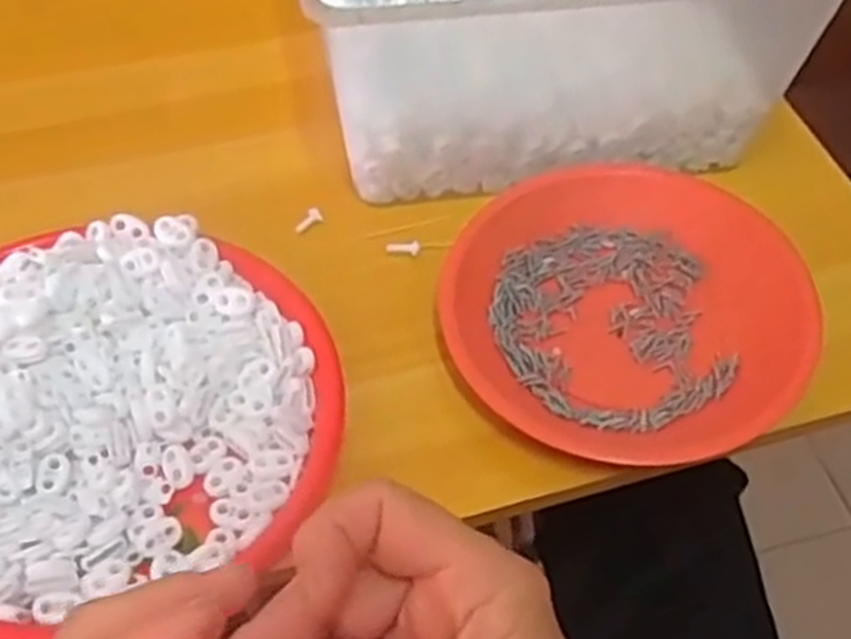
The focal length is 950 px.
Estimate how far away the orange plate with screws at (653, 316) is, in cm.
52.7
